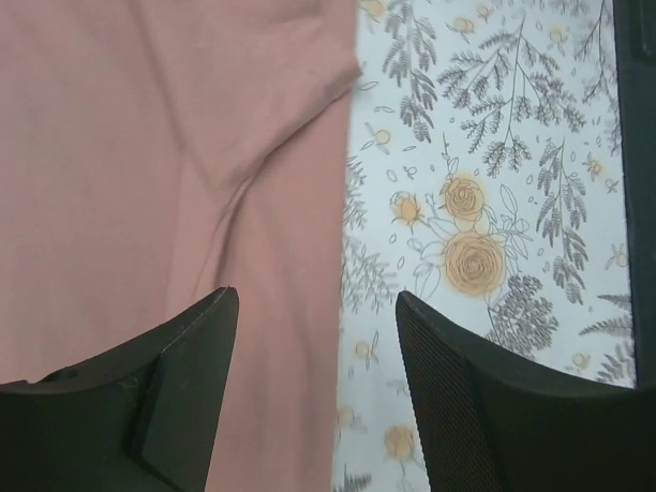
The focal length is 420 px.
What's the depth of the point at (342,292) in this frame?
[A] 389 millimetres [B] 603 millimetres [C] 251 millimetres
[C] 251 millimetres
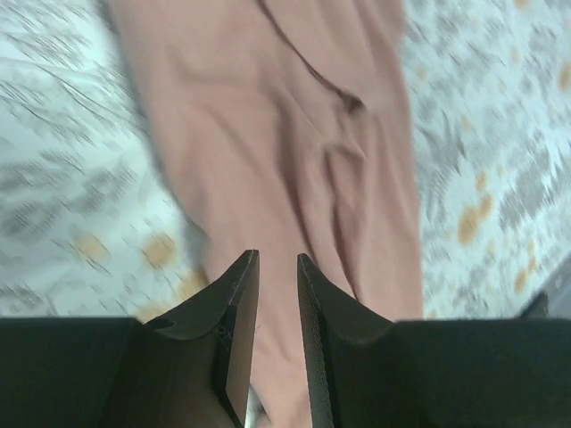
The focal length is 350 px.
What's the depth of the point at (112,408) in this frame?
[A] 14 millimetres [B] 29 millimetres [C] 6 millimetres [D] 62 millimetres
[B] 29 millimetres
